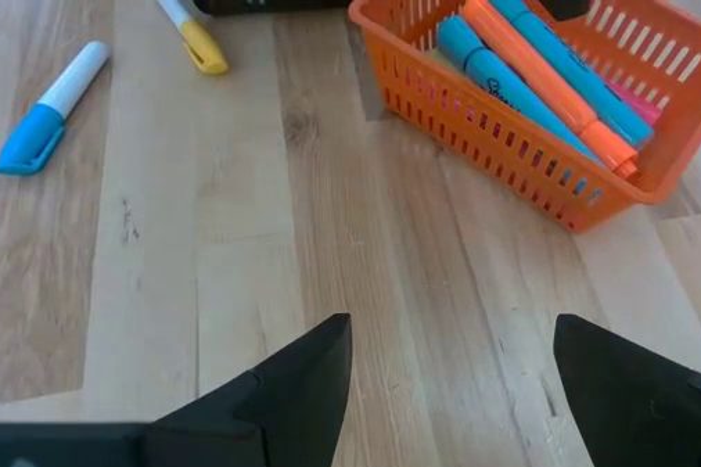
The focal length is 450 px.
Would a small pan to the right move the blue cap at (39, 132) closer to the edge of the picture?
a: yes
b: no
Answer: a
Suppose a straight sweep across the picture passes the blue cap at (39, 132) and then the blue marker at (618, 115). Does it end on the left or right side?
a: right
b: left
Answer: a
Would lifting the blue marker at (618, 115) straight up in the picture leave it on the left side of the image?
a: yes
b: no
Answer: b
